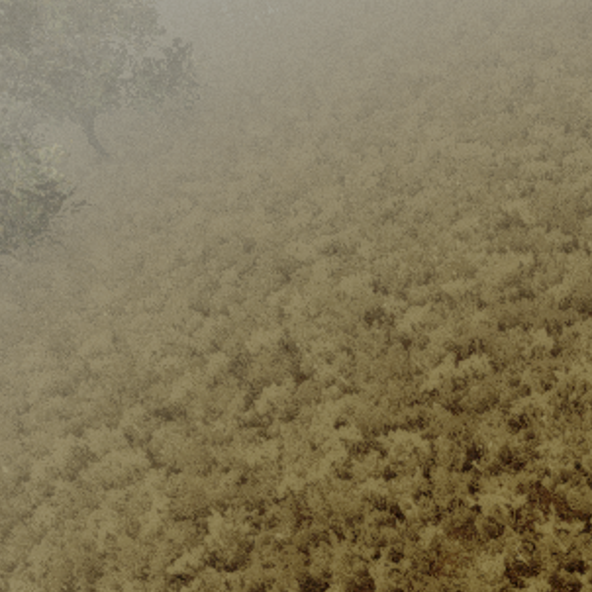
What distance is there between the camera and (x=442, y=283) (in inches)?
435

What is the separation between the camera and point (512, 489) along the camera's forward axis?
6.57 m

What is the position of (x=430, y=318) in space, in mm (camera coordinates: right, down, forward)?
(2266, 386, 10340)

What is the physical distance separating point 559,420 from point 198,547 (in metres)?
4.99

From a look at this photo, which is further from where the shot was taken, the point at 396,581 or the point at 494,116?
the point at 494,116

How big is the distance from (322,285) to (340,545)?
18.6ft

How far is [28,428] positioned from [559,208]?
10.7 meters

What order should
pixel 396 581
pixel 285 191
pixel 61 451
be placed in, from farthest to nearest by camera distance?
pixel 285 191 > pixel 61 451 > pixel 396 581

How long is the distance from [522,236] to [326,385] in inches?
175

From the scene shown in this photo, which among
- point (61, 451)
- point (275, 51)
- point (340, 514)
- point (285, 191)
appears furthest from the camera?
point (275, 51)

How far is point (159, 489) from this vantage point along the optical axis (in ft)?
32.4

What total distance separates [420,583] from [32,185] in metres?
16.7

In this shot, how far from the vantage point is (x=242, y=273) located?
15200 mm

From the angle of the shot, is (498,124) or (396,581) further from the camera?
(498,124)

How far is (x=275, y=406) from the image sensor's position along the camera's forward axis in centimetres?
1027

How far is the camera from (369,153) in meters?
17.4

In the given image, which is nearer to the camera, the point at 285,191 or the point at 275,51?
the point at 285,191

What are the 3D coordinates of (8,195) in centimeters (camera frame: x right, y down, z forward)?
(-712, -238, 1875)

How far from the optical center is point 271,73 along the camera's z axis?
100ft

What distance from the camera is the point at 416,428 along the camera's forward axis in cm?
848

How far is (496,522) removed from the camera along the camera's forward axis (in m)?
6.75
